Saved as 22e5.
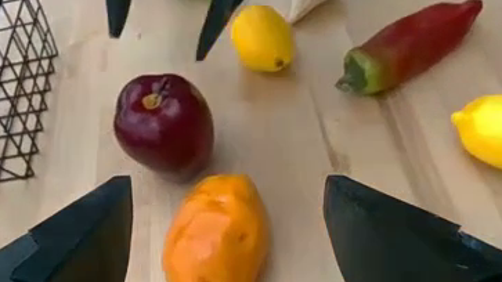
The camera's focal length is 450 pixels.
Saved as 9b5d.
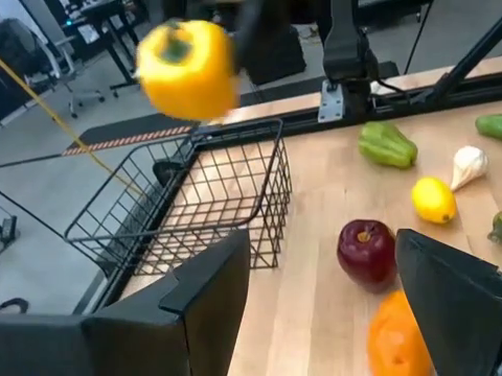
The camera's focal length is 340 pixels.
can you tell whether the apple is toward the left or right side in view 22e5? left
